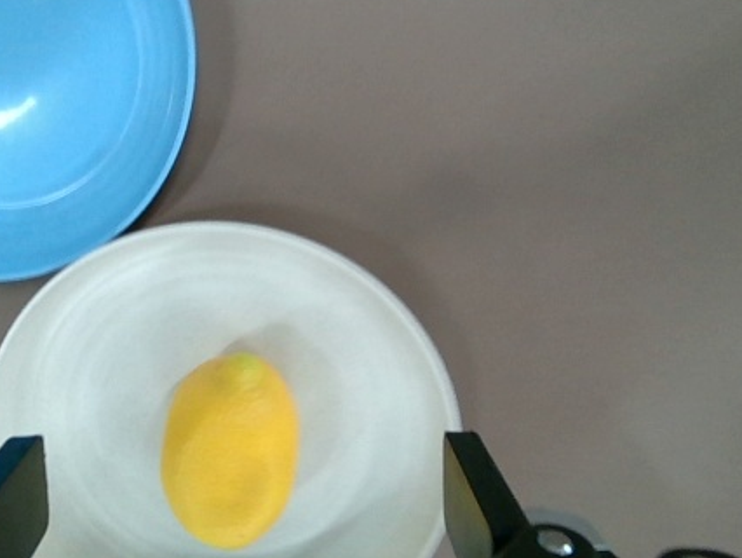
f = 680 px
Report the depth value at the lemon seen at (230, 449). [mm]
About 279mm.
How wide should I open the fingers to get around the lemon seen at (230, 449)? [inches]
Something like 2.3in.
